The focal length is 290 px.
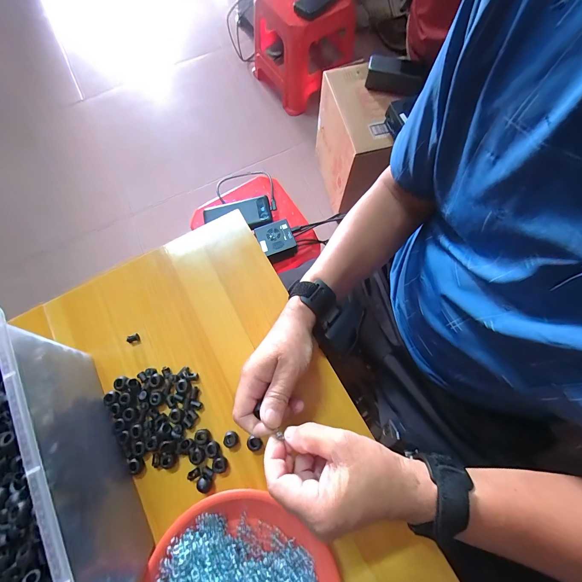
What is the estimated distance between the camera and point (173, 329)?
38.6 centimetres

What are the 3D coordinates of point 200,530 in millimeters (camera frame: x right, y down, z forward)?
(-94, 249, 301)

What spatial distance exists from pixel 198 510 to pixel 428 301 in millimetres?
341

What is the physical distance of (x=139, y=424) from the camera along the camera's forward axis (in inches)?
13.47

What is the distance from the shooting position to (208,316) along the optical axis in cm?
39.3

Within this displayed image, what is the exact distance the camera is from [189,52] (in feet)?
5.25

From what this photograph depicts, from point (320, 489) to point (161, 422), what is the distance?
21.0cm

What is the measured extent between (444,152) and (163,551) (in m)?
0.47

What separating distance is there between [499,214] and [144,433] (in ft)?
1.37

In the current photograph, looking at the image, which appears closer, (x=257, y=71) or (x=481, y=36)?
(x=481, y=36)

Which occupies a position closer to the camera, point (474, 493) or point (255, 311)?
point (474, 493)

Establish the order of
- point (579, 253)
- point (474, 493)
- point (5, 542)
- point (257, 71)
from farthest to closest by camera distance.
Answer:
point (257, 71)
point (5, 542)
point (474, 493)
point (579, 253)

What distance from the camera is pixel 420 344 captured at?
1.271 ft

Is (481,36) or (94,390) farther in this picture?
(94,390)

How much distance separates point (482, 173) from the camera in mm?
229

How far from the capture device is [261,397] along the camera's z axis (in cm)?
30.2

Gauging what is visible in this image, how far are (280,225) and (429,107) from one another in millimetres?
387

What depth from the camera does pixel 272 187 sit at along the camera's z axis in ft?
2.27

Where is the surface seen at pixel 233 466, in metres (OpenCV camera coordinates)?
(-0.068, 0.207, 0.340)

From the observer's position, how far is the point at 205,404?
35.8 cm

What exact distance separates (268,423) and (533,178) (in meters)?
0.29

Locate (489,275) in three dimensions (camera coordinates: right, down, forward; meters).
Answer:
(0.179, -0.014, 0.261)

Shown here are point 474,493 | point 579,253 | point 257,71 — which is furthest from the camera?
point 257,71
